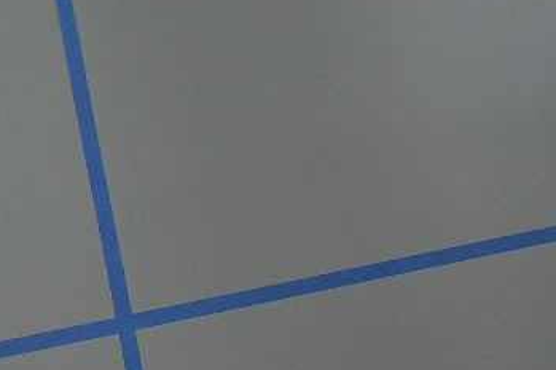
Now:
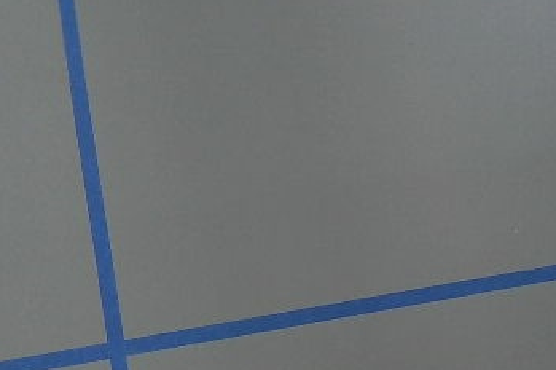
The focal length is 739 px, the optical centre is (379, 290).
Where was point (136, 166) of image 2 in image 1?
[137, 138]
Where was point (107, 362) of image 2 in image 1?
[116, 337]
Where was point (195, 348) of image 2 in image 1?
[204, 320]
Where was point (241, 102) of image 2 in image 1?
[241, 69]
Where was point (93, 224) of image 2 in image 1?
[96, 197]
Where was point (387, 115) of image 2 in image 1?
[390, 77]
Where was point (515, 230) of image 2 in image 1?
[524, 189]
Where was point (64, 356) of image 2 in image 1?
[72, 332]
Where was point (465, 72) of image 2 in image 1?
[468, 31]
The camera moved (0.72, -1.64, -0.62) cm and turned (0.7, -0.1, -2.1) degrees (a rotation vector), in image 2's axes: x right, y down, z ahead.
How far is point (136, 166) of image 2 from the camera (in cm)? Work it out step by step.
In image 1: (137, 138)
Lens distortion: small
Corrected for the turn = (137, 138) rotated by (-0.7, 0.1, 2.1) degrees = (145, 139)
Shift in y = 139 − 166 = -27 px
Pixels from centre = 139 − 290 = -151 px
Depth = (focal length × move down − pixels from centre × move ahead) ÷ shift = (739 × (-1.64) − (-151) × (-0.62)) ÷ (-27) = (-1211.96 − 93.62) ÷ (-27) = -1305.58 ÷ (-27) = 48.4 cm
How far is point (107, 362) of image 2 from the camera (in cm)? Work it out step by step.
In image 1: (116, 337)
Lens distortion: small
Corrected for the turn = (116, 337) rotated by (-0.7, 0.1, 2.1) degrees = (116, 336)
Shift in y = 336 − 362 = -26 px
Pixels from centre = 336 − 290 = 46 px
Depth = (focal length × move down − pixels from centre × move ahead) ÷ shift = (739 × (-1.64) − 46 × (-0.62)) ÷ (-26) = (-1211.96 − (-28.52)) ÷ (-26) = -1183.44 ÷ (-26) = 45.5 cm
